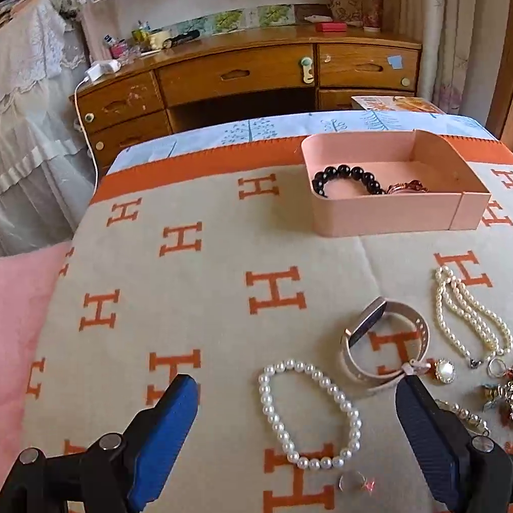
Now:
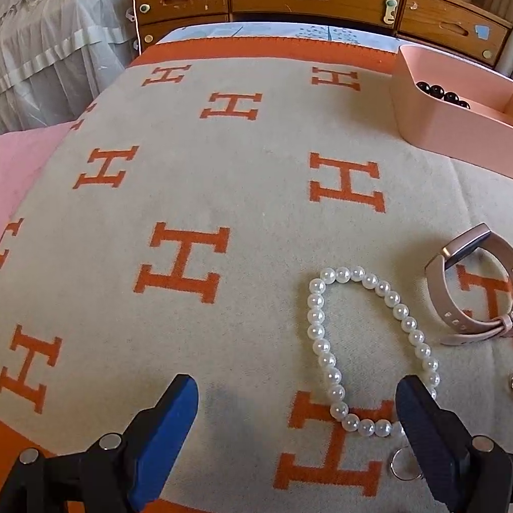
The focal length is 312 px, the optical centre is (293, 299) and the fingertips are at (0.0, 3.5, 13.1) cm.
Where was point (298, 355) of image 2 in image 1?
[260, 427]
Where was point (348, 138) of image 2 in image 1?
[273, 248]
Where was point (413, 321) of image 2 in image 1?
[335, 386]
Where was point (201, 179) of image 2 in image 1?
[172, 313]
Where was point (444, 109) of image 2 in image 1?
[340, 204]
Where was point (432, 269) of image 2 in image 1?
[343, 346]
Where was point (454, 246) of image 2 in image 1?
[355, 324]
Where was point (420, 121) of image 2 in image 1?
[325, 217]
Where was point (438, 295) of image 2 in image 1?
[349, 364]
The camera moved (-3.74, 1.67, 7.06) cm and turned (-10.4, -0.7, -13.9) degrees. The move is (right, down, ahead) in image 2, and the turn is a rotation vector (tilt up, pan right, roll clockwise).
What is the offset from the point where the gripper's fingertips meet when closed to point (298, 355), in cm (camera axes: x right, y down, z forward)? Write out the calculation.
Match in image 1: (260, 427)
Lens distortion: too large to triangulate
Depth ≈ 13.9 cm
Right of the camera = (x − centre x) × depth / focal length = (298 − 293) × 13.9 / 312 = 0.2 cm
Down from the camera = (y − centre y) × depth / focal length = (355 − 299) × 13.9 / 312 = 2.5 cm
From the fingertips = (right, down, depth) − fingertips = (0.2, 2.5, 13.9) − (0.0, 3.5, 13.1) = (0.2, -1.0, 0.8) cm
Between the fingers? maybe
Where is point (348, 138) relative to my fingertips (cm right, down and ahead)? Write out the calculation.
Match in image 1: (273, 248)
Lens distortion: too large to triangulate
Depth ≈ 20.0 cm
Right of the camera ≈ 4.0 cm
Down from the camera ≈ -11.5 cm
From the fingertips = (right, down, depth) − fingertips = (4.0, -11.5, 20.0) − (0.0, 3.5, 13.1) = (4.0, -15.0, 6.9) cm
Between the fingers? no
